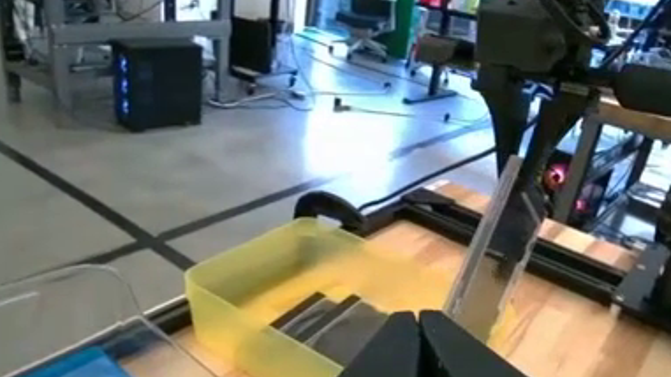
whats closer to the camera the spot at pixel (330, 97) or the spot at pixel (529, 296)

spot at pixel (529, 296)

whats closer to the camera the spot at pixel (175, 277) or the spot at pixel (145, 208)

spot at pixel (175, 277)

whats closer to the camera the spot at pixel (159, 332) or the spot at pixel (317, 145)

spot at pixel (159, 332)

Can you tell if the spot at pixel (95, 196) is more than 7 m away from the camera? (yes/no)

no

